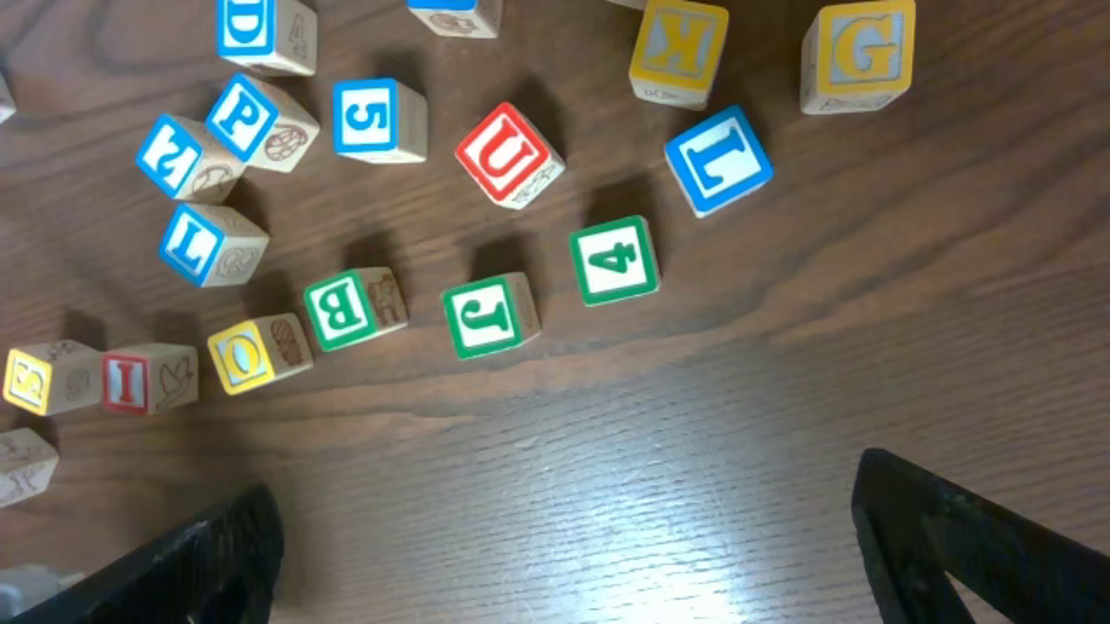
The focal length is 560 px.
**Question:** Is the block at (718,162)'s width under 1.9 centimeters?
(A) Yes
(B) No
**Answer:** (B)

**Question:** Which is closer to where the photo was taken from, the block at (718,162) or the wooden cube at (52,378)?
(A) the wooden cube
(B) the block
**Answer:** (B)

